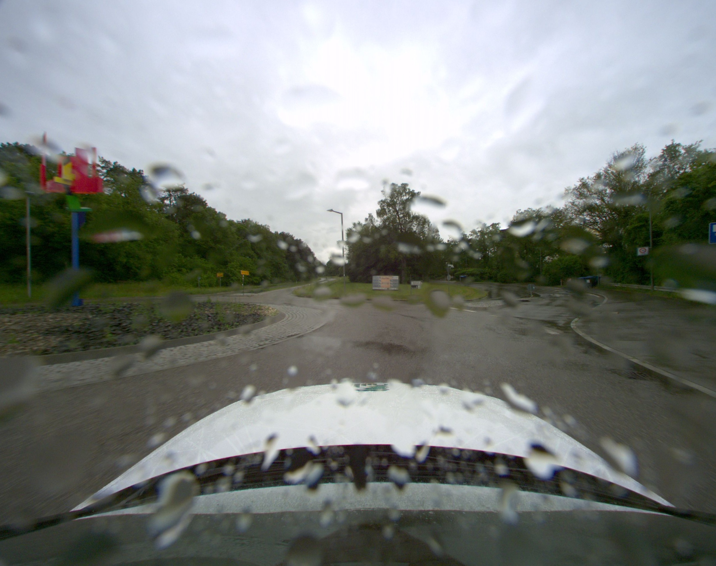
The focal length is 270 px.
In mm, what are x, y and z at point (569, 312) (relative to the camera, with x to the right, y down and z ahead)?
(9426, 1417, 12227)

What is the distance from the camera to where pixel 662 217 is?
16.5m

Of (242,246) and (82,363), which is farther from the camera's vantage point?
(242,246)

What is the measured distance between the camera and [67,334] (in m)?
6.53

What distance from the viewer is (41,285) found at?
24.9 meters

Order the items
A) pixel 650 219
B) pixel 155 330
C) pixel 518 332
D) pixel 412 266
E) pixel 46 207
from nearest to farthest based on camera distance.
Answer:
pixel 155 330, pixel 518 332, pixel 650 219, pixel 46 207, pixel 412 266

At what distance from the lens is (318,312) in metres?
13.8

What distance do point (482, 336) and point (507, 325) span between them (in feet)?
7.99

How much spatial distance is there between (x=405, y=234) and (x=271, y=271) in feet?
141

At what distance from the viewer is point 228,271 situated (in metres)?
51.3

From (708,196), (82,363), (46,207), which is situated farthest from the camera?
(46,207)

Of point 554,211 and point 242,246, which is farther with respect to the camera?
point 242,246

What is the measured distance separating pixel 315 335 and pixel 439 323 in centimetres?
487

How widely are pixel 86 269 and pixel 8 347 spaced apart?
36.6 m

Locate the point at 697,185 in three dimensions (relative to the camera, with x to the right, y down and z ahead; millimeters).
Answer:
(15710, -4451, 12569)

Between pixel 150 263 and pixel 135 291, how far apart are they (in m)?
11.9

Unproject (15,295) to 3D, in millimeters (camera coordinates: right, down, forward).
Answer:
(-26968, 1078, 20787)

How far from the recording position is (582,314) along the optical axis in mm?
11018

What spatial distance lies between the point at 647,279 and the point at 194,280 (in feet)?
185

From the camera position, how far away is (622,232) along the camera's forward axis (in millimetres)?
28014

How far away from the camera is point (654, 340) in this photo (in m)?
6.29

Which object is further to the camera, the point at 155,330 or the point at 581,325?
the point at 581,325

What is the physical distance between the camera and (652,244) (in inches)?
931
